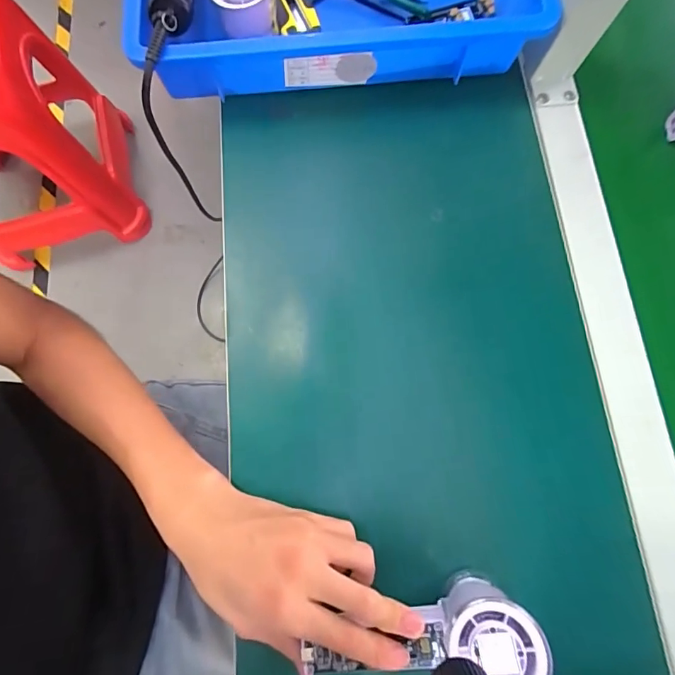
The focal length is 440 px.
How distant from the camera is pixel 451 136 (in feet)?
1.343

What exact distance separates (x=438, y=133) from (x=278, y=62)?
0.163m

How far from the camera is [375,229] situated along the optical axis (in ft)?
1.613

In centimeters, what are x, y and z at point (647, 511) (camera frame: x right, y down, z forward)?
(28.1, 15.4, 44.2)

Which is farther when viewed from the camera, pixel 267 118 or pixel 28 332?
pixel 267 118

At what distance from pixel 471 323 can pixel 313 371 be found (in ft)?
0.660

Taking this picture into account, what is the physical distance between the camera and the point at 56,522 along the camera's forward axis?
1.205ft

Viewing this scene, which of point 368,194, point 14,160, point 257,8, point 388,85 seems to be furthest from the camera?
point 14,160

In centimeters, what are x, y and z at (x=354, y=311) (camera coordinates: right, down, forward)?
(1.9, -3.4, 54.4)

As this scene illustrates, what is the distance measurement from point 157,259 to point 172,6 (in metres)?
0.949

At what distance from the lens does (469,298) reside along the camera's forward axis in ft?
1.699

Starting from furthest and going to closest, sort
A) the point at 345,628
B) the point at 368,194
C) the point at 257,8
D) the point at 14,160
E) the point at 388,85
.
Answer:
the point at 14,160 → the point at 368,194 → the point at 388,85 → the point at 257,8 → the point at 345,628

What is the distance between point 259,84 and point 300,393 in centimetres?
36.4

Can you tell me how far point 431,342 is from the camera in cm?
54.6

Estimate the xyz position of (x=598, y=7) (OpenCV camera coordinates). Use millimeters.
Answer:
(210, -268, 343)

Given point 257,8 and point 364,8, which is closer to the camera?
point 257,8

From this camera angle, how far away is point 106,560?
40.4 centimetres

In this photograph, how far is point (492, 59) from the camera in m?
0.386

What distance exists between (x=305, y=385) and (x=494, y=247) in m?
0.280

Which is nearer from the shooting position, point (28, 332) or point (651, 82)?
point (28, 332)

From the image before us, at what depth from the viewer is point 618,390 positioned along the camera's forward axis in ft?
1.518

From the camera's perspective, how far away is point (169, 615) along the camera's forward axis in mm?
474

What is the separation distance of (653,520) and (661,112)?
0.385 meters
